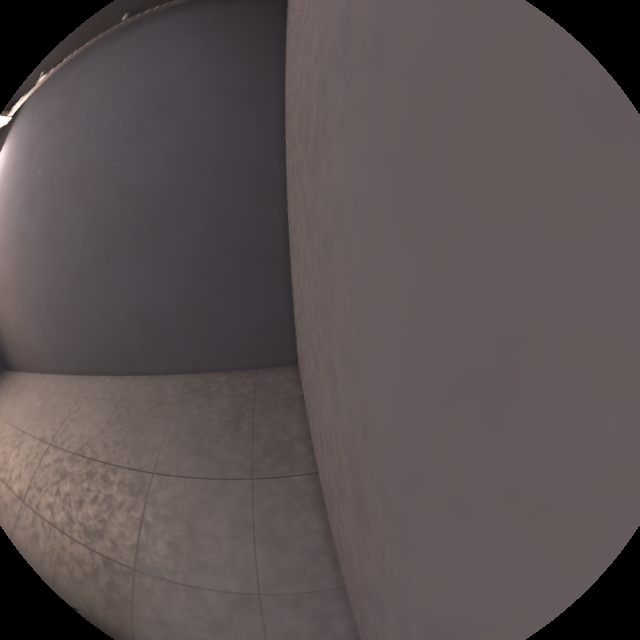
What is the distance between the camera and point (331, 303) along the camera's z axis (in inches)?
8.81

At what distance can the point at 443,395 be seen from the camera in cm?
6.3

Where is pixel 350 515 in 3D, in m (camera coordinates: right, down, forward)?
(0.039, 0.248, 0.215)

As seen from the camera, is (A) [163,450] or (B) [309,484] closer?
(B) [309,484]

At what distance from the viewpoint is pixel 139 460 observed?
25.79 inches

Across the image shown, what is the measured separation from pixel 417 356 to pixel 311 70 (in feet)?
1.153

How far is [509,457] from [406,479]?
0.221 ft

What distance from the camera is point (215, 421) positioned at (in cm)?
93.4

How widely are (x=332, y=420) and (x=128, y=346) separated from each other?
1.461 meters

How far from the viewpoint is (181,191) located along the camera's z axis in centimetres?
82.2

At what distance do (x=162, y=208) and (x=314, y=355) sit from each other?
104.7 cm

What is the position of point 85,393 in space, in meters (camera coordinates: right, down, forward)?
(-1.632, 0.512, 0.931)

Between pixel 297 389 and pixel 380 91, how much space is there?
3.920ft

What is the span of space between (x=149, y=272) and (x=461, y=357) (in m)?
1.313

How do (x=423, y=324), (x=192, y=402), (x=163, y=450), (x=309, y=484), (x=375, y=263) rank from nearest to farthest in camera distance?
(x=423, y=324), (x=375, y=263), (x=309, y=484), (x=163, y=450), (x=192, y=402)

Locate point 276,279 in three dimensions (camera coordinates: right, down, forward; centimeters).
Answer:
(-21.4, -19.9, 110.3)

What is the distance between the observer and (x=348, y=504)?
0.732ft

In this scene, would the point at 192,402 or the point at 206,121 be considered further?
the point at 192,402

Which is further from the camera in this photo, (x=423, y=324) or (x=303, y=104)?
(x=303, y=104)

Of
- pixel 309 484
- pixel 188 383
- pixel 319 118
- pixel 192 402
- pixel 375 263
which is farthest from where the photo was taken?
pixel 188 383

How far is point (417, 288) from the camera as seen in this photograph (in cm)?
7.4

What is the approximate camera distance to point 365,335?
0.440 feet

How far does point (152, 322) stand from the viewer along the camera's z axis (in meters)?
1.061
